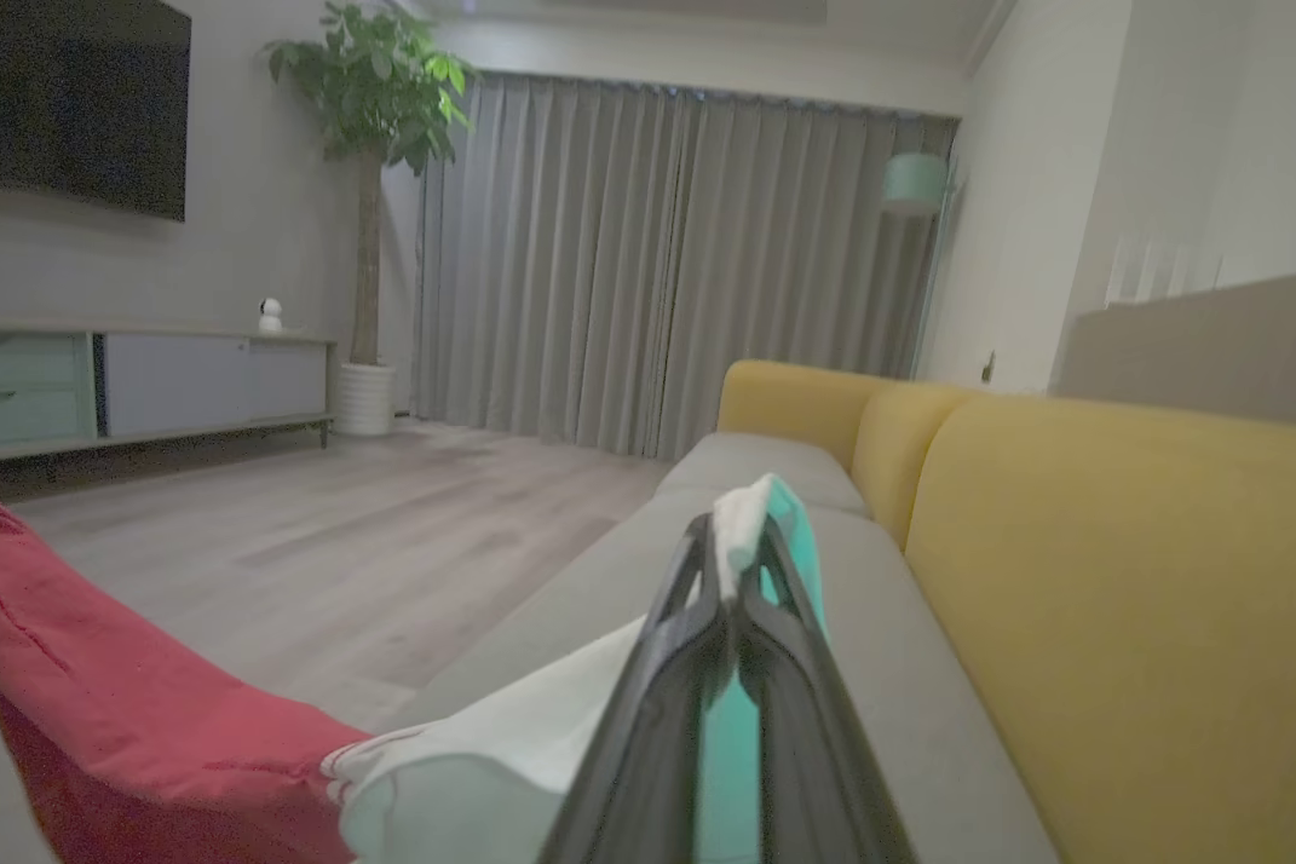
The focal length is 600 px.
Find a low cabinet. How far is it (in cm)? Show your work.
Location: (132, 380)
Opposite edges: (141, 328), (141, 441)
Size in pixels = 441 - 328 = 113 px
Actual size ≈ 35.1 cm
Distance from the camera = focal length * actual size / size in pixels = 600 * 35.1 / 113 = 186.4 cm
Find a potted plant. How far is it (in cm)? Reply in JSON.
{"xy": [369, 108], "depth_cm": 264.0}
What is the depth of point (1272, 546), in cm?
36.7
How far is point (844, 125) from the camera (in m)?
3.170
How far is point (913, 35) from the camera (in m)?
2.896
